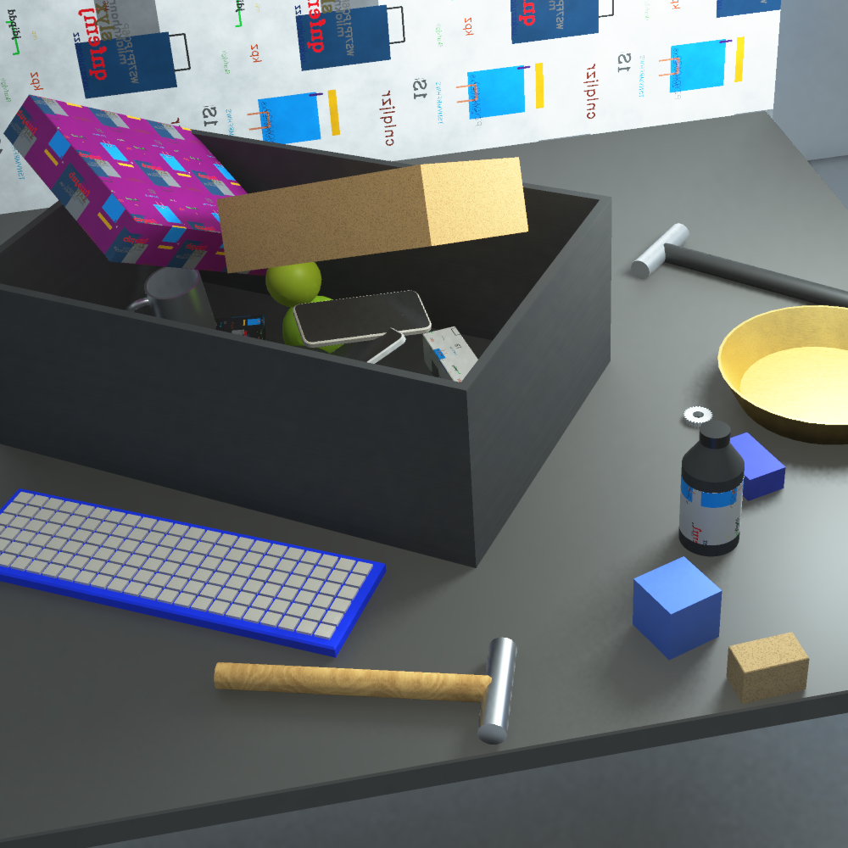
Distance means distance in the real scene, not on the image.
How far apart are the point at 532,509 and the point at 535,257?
32.8cm

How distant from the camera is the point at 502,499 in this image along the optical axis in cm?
166.4

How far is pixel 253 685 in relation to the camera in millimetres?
1496

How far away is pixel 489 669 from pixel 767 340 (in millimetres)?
633

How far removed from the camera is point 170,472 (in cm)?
175.6

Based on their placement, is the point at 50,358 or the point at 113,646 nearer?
the point at 113,646

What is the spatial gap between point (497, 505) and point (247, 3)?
91.5 cm

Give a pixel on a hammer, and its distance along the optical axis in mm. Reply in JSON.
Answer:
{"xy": [393, 684], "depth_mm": 1477}

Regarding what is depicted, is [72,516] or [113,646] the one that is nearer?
[113,646]

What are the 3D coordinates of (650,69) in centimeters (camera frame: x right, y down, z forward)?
(33.3, -52.0, 236.6)

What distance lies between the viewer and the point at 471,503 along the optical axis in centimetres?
158.4

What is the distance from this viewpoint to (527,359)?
164.3 cm

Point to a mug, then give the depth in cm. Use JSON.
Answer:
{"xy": [177, 297], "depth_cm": 189.6}

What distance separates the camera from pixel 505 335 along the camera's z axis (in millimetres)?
1576

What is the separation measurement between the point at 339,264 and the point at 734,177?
62.5 centimetres

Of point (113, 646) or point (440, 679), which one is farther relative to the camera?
point (113, 646)

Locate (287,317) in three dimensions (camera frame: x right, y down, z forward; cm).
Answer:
(-16.3, -12.6, 191.4)

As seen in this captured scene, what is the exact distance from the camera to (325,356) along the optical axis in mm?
1565

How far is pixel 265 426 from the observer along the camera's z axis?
1.65m
